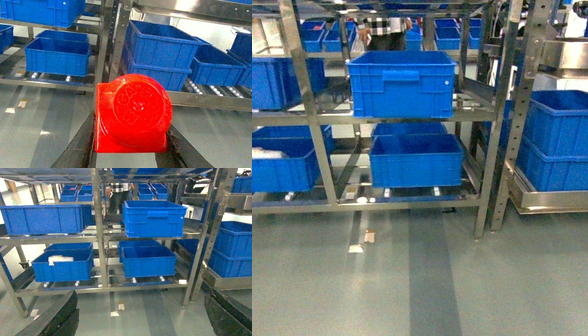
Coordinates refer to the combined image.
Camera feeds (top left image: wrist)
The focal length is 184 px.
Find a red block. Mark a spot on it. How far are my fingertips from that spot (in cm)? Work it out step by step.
Where the fingertips would meet: pixel (124, 117), depth ≈ 10.1 cm
Red block: pixel (133, 115), depth ≈ 6.8 cm
Ahead = object depth - fingertip depth = 6.8 - 10.1 = -3.3 cm
Right of the fingertips ≈ 0.1 cm
Down from the fingertips ≈ -0.8 cm
Distance = sqrt(ahead^2 + right^2 + down^2) = sqrt((-3.3)^2 + 0.1^2 + (-0.8)^2) = 3.4 cm
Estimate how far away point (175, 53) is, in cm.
100.9
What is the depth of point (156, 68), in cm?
103.5
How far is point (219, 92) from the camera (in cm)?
128.6
